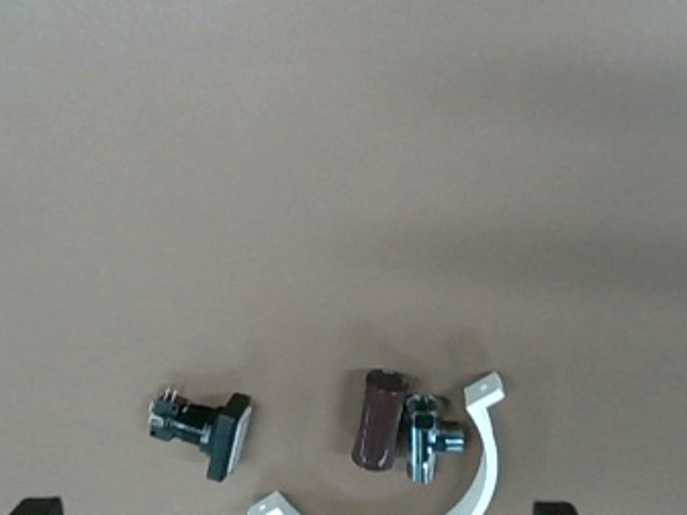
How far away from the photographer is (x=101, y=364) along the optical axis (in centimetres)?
53.1

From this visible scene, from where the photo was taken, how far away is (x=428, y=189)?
49.0cm

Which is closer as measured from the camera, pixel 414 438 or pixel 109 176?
pixel 109 176

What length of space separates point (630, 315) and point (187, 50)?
1.070 ft

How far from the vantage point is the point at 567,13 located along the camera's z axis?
1.494ft

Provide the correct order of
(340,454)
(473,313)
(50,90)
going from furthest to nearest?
(340,454), (473,313), (50,90)

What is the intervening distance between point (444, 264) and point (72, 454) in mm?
290

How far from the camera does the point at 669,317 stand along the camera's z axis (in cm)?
51.6

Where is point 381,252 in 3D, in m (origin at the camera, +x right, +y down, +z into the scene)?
(0.024, -0.003, 0.503)

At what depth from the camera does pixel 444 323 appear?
0.519 m

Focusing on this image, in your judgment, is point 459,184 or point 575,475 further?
point 575,475

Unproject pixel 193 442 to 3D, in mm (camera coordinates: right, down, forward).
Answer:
(-99, 122, 527)

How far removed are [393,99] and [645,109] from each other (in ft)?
0.497

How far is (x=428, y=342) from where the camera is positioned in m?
0.523

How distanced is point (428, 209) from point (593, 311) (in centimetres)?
13.0

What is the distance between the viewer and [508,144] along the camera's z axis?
0.481 metres

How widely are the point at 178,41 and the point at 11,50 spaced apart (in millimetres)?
100

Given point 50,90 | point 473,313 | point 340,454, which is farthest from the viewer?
point 340,454

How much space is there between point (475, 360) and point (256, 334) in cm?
14.6

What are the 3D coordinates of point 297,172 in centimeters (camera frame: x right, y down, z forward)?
(-2.8, -5.2, 48.7)

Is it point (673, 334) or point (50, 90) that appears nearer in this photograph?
point (50, 90)

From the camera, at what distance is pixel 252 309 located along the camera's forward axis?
51.7cm

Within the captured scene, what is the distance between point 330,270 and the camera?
1.666 ft
